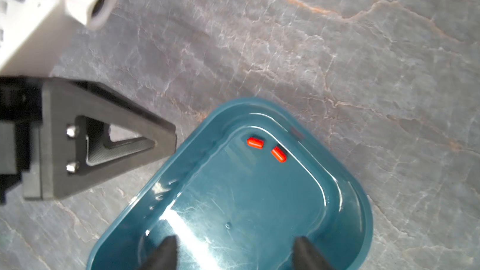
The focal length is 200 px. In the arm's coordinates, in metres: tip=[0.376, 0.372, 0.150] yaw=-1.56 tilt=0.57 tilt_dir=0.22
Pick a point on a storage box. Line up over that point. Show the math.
Storage box: at (240, 209)
Going straight down, the gripper lands at: (248, 197)
Gap right in the picture ≈ -0.010 m
Gap up in the picture ≈ -0.013 m
Picture right, in the arm's axes = (cos(yaw), sin(yaw)) = (cos(-1.56), sin(-1.56)) = (0.011, -1.000)
Picture up, in the arm's axes = (-sin(yaw), cos(yaw)) = (1.000, 0.011)
Move = gap right × picture right + gap up × picture up = -0.010 × (0.011, -1.000) + (-0.013) × (1.000, 0.011) = (-0.013, 0.010) m
New position = tip + move = (0.376, 0.372) + (-0.013, 0.010) = (0.363, 0.382) m
Distance to move = √((-0.013)² + 0.010²) = 0.016 m
Lined up before moving (within 0.02 m)? 0.016 < 0.02, so yes
